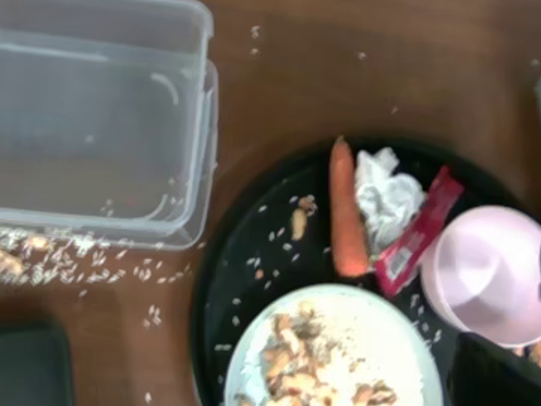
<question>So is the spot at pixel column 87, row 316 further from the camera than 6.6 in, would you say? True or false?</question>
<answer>true</answer>
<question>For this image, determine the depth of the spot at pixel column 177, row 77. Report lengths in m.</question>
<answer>0.47 m</answer>
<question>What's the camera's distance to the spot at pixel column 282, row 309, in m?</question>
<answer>0.44 m</answer>
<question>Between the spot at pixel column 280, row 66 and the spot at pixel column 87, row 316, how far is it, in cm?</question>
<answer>31 cm</answer>
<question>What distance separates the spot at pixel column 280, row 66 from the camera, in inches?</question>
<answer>20 in</answer>
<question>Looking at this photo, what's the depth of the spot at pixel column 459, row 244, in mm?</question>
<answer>484 mm</answer>
